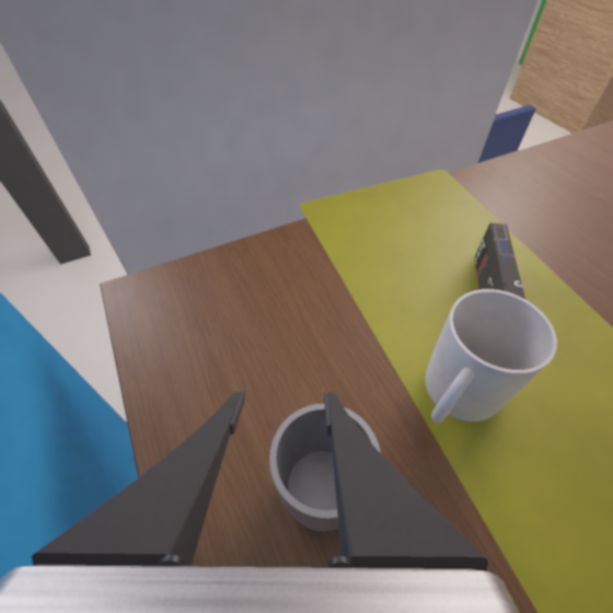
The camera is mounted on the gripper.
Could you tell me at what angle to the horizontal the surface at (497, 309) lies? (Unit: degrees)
89°
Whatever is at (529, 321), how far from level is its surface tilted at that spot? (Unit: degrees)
89°
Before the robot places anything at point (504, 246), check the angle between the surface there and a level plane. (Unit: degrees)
0°
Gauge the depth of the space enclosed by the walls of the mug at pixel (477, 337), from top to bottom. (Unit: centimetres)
9.4 cm
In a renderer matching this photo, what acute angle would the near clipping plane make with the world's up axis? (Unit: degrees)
52°
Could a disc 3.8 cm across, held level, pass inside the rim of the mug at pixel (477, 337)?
Yes
